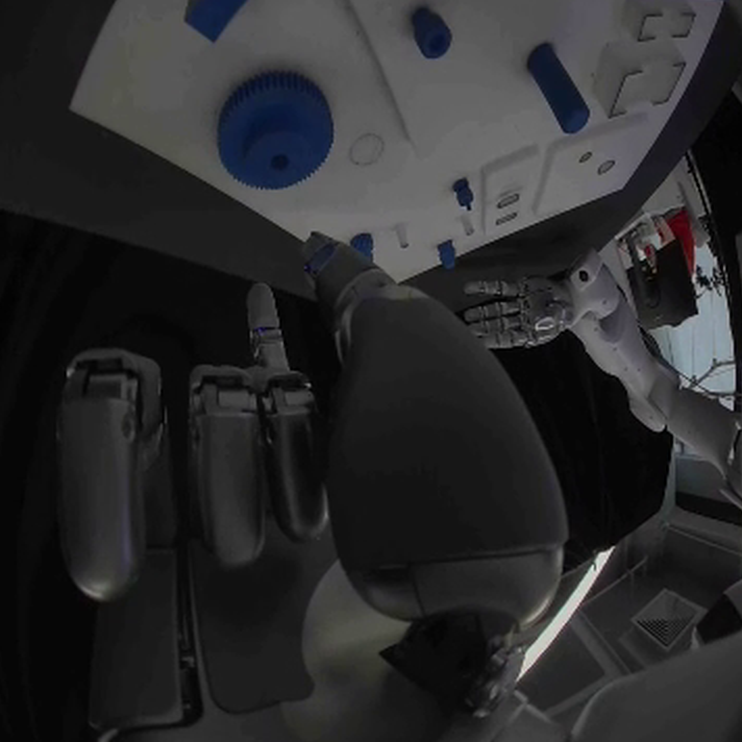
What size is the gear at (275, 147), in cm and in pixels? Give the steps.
Physical size ~ 5.0 cm
Edges: (275, 71), (275, 188)
Size in the image = 188 - 71 = 117 px
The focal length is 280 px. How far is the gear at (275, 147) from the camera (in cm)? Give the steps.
Depth = focal length * physical size / size in the image = 280 * 5.0 / 117 = 12.0 cm
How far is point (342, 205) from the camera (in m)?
0.21
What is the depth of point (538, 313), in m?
0.35
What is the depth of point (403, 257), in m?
0.33
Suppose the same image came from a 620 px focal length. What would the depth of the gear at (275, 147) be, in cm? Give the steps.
Depth = focal length * physical size / size in the image = 620 * 5.0 / 117 = 26.5 cm
